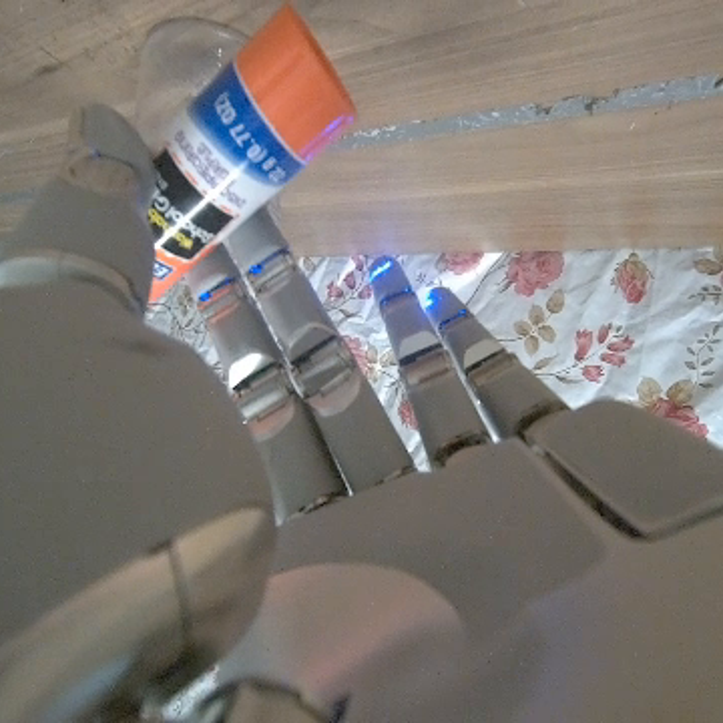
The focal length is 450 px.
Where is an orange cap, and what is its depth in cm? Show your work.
Position in the image: (284, 67)
Edge pixels: (260, 106), (329, 60)
Apparent size = √((329 − 260)² + (106 − 60)²) = 83 px
True size ≈ 1.7 cm
Depth = focal length × true size / apparent size = 450 × 1.7 / 83 = 9.2 cm
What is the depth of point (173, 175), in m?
0.103
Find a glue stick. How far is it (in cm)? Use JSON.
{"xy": [250, 131], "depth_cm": 9.6}
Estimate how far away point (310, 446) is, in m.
0.109
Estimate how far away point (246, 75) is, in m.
0.093
